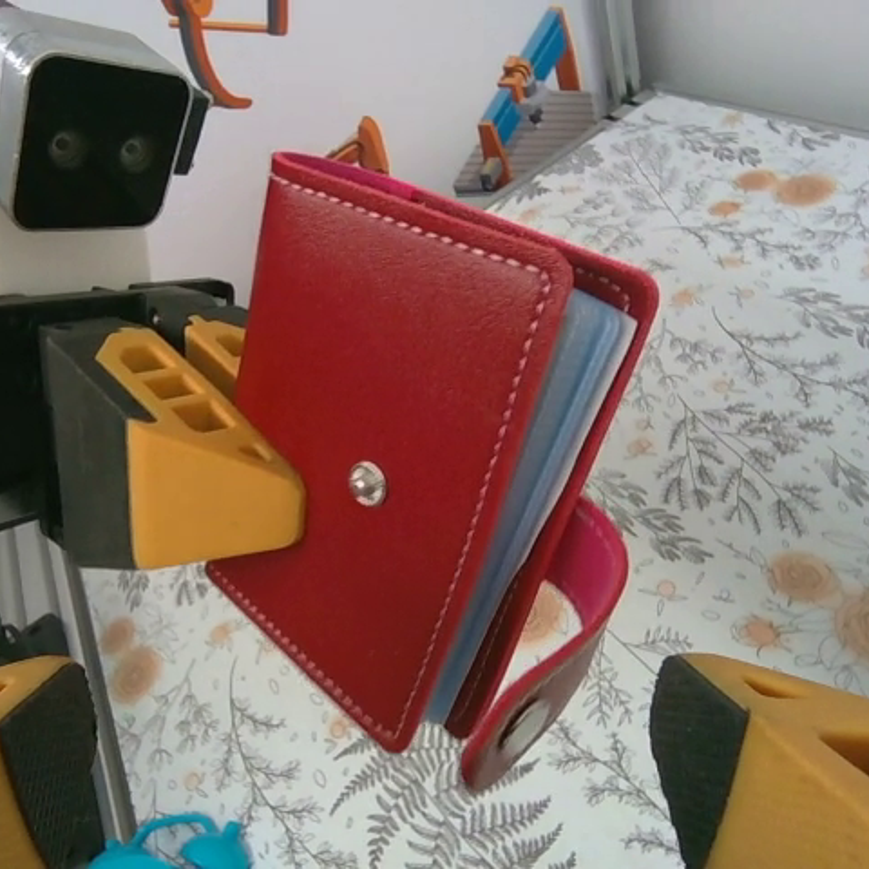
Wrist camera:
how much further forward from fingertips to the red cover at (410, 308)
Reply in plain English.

Moving straight along its axis, the tool tip reaches the level of the red cover at (410, 308) after 4.9 centimeters.

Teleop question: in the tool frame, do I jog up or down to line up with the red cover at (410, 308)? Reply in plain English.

To aim directly at the red cover at (410, 308), the end effector must shift, in its own frame, up.

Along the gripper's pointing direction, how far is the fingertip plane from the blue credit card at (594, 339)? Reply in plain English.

Depth-wise, along the approach, the blue credit card at (594, 339) lies in front of the fingers by 3.8 centimeters.

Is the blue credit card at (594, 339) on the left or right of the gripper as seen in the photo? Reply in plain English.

Aligning the TCP with the blue credit card at (594, 339) requires a shift to the right.

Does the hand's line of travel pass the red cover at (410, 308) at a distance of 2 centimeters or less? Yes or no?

No.

